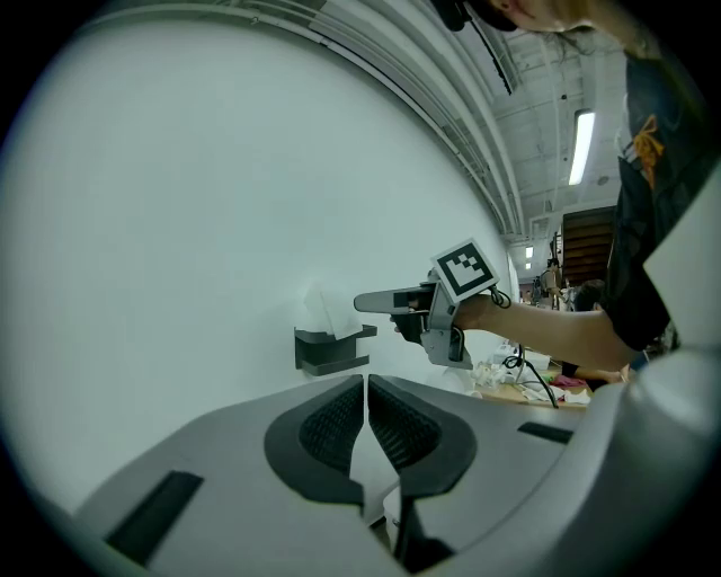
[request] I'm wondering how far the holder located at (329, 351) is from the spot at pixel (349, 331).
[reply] 11.3cm
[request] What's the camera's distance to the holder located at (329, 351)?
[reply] 39.5cm
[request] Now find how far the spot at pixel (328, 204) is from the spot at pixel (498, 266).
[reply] 299.9cm
